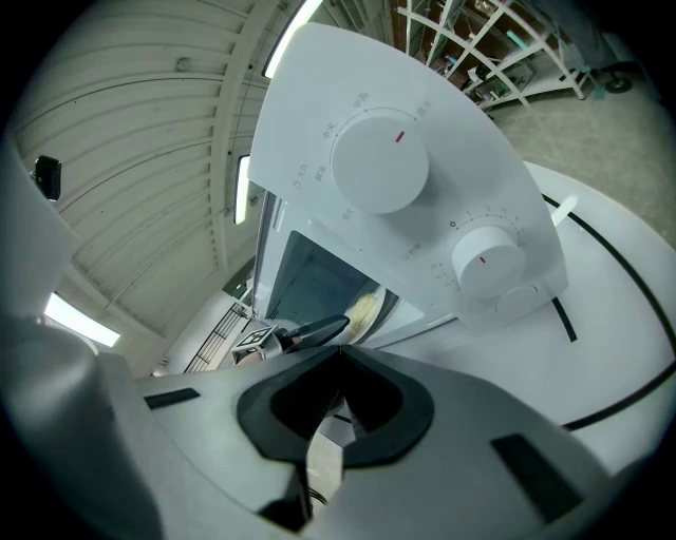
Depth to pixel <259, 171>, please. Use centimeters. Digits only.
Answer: 8
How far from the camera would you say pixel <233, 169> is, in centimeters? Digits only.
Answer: 186
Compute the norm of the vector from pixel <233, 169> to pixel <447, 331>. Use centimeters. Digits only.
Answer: 284
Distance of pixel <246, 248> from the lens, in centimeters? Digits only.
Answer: 336
